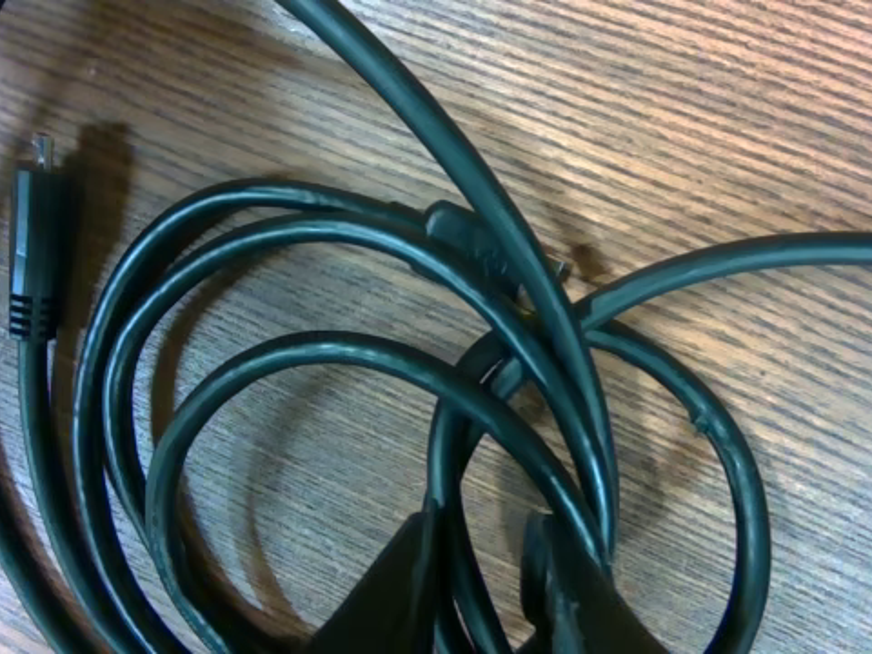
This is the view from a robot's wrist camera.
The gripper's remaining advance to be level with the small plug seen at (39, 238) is 4.9 cm.
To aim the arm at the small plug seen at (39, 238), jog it 9.7 cm left and 3.6 cm up.
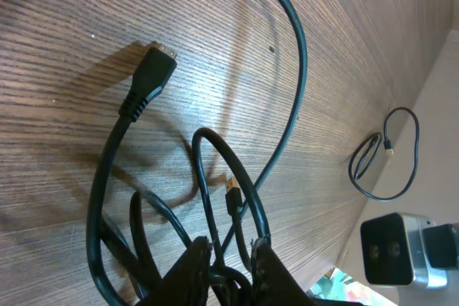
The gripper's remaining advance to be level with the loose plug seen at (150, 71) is 7.0 cm.
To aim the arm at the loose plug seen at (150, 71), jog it 4.1 cm left and 4.9 cm up.
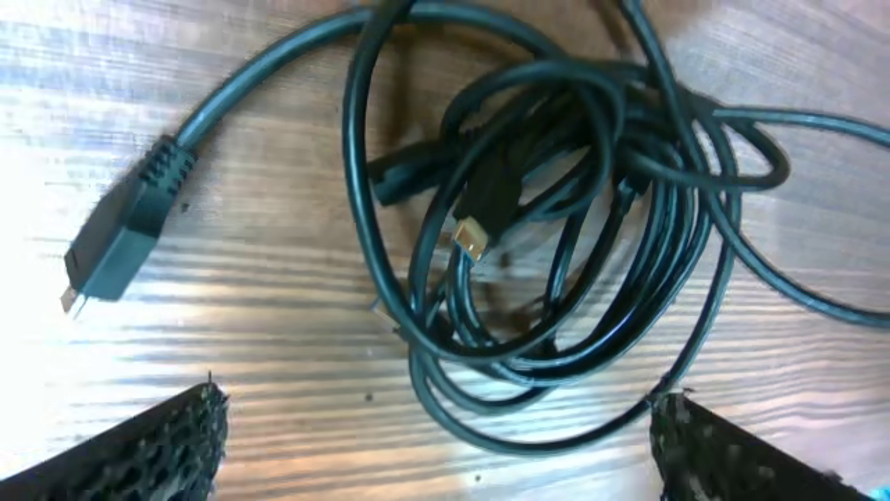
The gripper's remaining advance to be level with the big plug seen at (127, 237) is 2.3 cm.
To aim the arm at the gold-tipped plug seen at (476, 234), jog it 0.8 cm right and 2.6 cm up.
